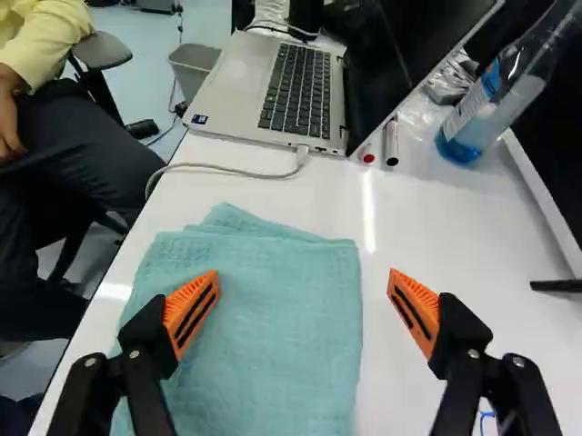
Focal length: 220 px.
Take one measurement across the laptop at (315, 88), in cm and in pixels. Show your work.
Actual size ≈ 30.7 cm
Opposite edges: (184, 119), (449, 57)
Size in pixels = √((449 − 184)² + (119 − 57)²) = 272 px
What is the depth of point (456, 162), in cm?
34.4
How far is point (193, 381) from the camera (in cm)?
14.5
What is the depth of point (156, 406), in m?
0.08
